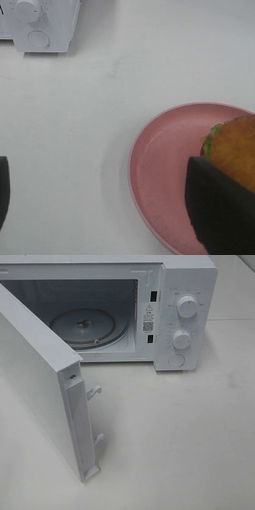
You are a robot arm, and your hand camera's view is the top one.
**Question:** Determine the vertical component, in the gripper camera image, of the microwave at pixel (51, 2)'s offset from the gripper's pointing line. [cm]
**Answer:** up by 4.6 centimetres

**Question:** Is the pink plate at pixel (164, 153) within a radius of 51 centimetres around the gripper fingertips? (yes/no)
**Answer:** yes

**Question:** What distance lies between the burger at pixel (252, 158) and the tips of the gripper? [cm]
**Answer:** 20.9 centimetres

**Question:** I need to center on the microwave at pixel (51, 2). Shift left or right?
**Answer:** left

